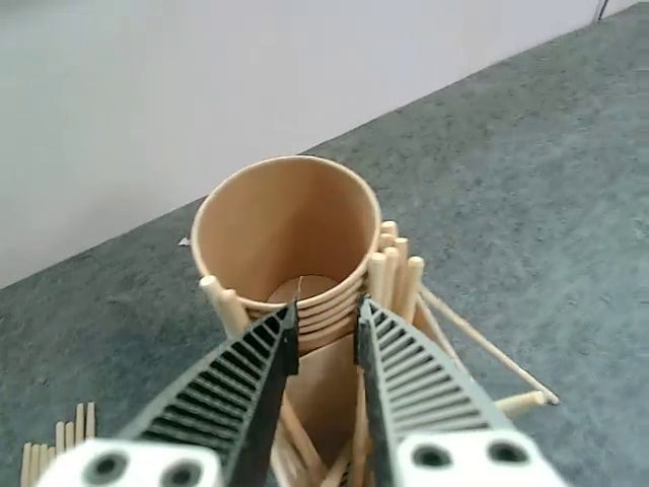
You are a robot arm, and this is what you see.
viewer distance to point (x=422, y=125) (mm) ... 487
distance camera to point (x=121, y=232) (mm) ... 441
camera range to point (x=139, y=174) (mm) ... 411
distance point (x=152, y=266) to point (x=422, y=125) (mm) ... 306
